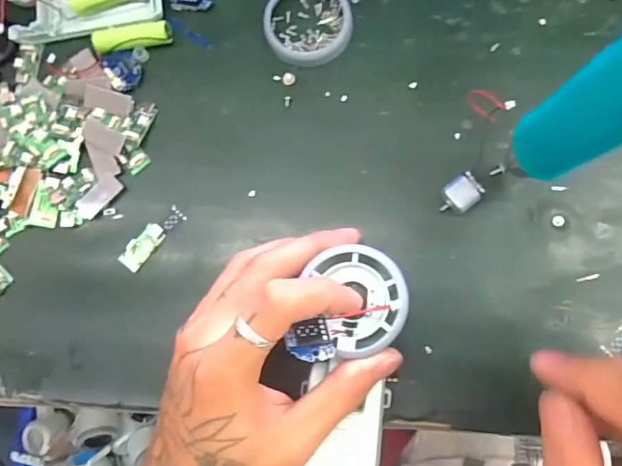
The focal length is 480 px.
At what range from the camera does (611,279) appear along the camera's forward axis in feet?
0.895

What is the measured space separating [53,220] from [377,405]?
235 mm

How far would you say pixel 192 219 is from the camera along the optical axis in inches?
12.53

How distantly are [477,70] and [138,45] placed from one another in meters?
0.227

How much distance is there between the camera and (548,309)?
27.6cm

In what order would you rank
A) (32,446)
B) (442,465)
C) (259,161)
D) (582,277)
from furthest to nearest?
1. (32,446)
2. (442,465)
3. (259,161)
4. (582,277)

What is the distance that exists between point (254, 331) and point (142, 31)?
0.226m

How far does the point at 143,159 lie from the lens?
0.327 meters

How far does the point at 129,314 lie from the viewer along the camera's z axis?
1.036 feet

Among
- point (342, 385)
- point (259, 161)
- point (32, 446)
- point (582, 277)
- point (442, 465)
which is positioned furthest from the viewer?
point (32, 446)

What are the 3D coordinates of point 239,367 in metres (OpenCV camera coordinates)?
(-0.031, 0.060, 0.219)

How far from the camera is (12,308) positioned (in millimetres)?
329

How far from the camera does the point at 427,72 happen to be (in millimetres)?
308

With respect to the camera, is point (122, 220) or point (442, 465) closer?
point (122, 220)

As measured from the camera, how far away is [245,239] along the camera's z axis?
0.311 m

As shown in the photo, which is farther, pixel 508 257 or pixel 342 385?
pixel 508 257

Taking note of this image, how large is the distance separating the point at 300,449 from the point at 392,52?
24.7 cm

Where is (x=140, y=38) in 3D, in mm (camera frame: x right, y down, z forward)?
(-112, -129, 325)

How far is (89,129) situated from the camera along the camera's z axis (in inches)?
12.82

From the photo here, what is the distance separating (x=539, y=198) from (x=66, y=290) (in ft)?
0.996

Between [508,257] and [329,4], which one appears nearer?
[508,257]

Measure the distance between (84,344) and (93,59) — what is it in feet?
0.618

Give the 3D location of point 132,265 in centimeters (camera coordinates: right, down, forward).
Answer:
(-11.2, 2.0, 31.5)
